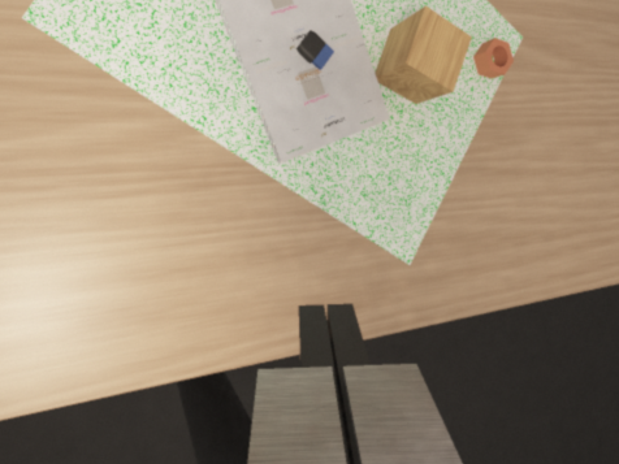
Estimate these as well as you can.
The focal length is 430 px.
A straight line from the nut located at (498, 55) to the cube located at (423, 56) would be 6.5 in long.
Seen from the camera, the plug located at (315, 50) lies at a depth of 16.6 in.
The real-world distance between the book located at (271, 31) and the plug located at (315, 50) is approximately 1.8 in.
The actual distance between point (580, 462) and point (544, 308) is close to 26.4 in.
